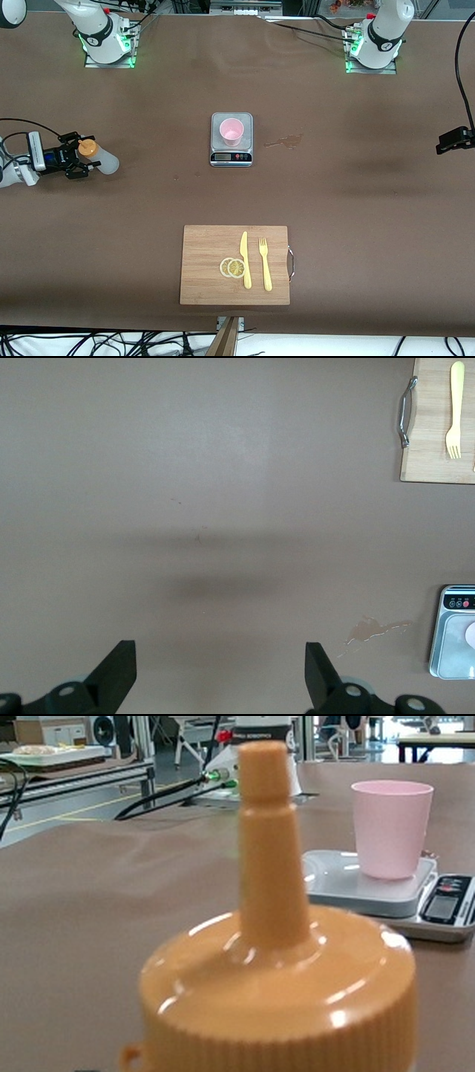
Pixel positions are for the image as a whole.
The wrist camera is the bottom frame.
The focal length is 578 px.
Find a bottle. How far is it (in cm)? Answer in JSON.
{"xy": [280, 1023], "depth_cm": 8.5}
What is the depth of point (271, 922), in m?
0.099
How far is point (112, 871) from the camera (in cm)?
71.6
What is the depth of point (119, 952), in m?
0.491
